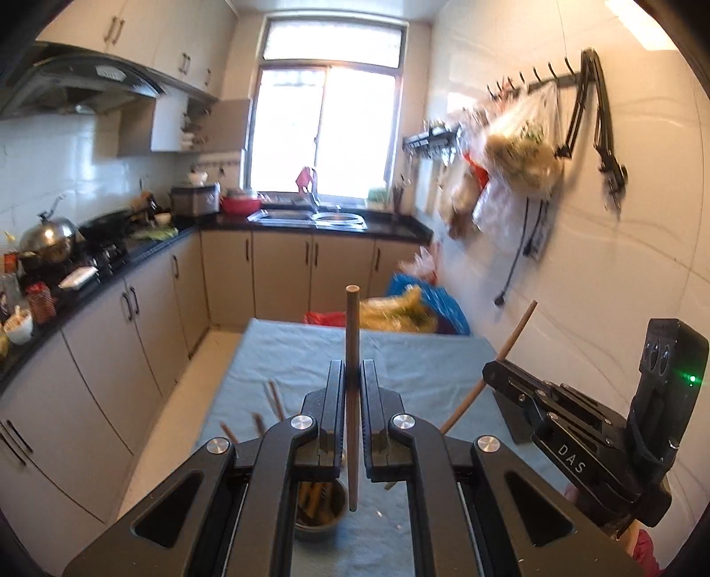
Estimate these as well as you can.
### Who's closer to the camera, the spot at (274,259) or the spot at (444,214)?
The spot at (444,214) is closer.

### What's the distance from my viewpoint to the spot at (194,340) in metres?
About 1.54 m.

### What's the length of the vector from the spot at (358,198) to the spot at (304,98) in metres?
My estimate is 0.97 m.

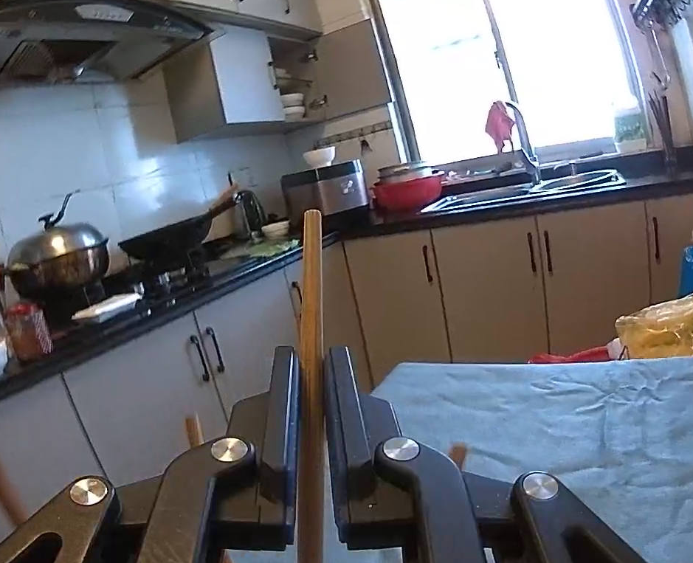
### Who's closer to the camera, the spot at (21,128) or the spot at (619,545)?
The spot at (619,545) is closer.

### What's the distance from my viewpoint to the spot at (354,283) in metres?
About 1.75 m.

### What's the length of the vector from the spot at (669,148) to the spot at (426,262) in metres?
My estimate is 1.10 m.

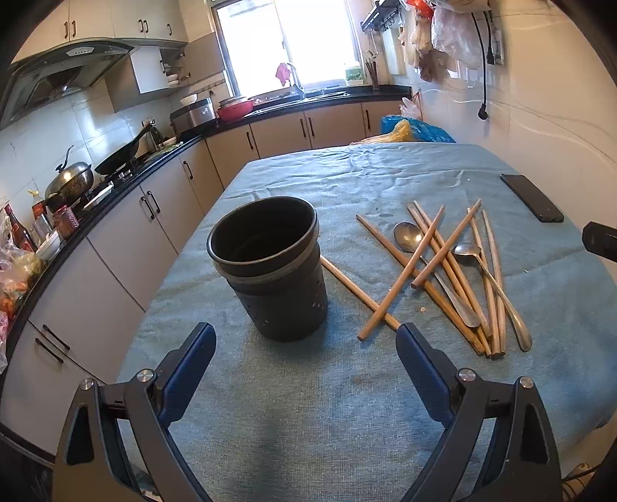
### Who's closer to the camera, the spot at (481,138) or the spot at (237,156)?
The spot at (481,138) is closer.

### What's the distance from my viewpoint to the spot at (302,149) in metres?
About 1.47 m.

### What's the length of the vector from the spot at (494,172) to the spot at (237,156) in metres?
My estimate is 1.56 m.

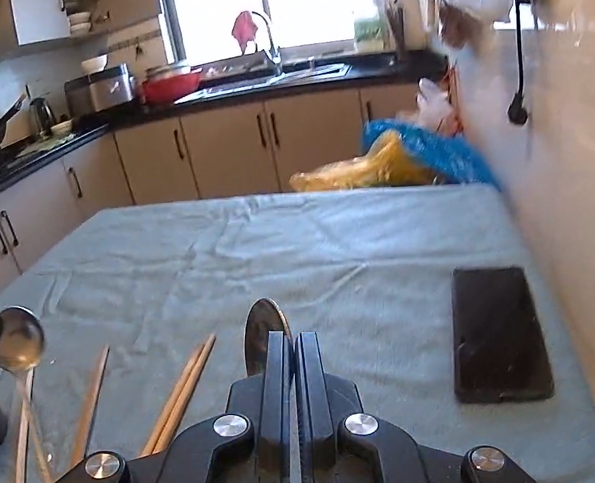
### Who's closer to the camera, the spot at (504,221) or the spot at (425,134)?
The spot at (504,221) is closer.

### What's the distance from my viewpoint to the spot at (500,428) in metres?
About 0.23 m.

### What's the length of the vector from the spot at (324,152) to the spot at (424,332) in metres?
My estimate is 1.30 m.

